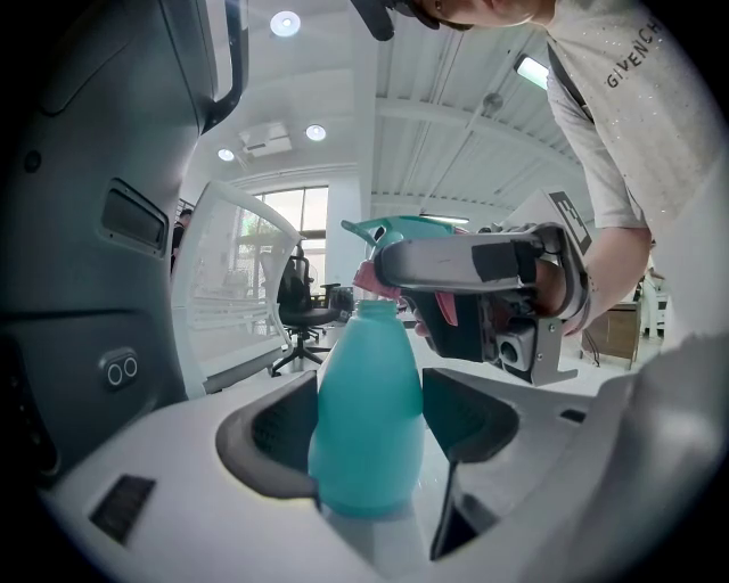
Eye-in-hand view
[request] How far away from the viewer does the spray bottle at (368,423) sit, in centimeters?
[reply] 8.7cm
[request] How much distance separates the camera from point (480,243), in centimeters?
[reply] 7.3cm
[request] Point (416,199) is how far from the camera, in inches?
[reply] 125.8in
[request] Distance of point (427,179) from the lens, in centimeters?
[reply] 265.3cm
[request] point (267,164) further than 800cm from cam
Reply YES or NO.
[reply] NO
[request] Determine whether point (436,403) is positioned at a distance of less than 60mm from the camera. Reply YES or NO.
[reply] NO
